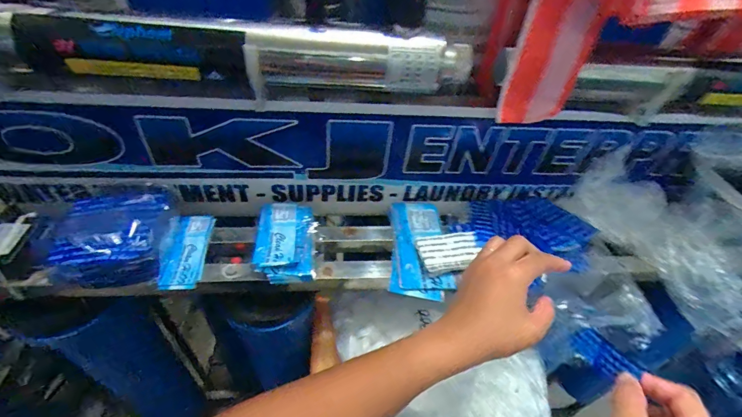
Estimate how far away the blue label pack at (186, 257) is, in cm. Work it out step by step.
Edge pixels: (192, 216), (174, 290)
Actual span ≈ 8.8 cm
Apparent span = sqrt((192 - 174)^2 + (290 - 216)^2) = 76 px
Focal length ≈ 360 px
Distance from the camera = focal length * actual span / apparent span = 360 * 8.8 / 76 = 41.7 cm
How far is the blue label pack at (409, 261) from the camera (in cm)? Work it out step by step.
Edge pixels: (422, 202), (423, 299)
Actual span ≈ 12.3 cm
Apparent span = sqrt((423 - 422)^2 + (299 - 202)^2) = 97 px
Distance from the camera = focal length * actual span / apparent span = 360 * 12.3 / 97 = 45.6 cm
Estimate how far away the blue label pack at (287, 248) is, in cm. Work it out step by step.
Edge pixels: (283, 203), (283, 284)
Actual span ≈ 9.8 cm
Apparent span = 284 - 203 = 81 px
Distance from the camera = focal length * actual span / apparent span = 360 * 9.8 / 81 = 43.6 cm
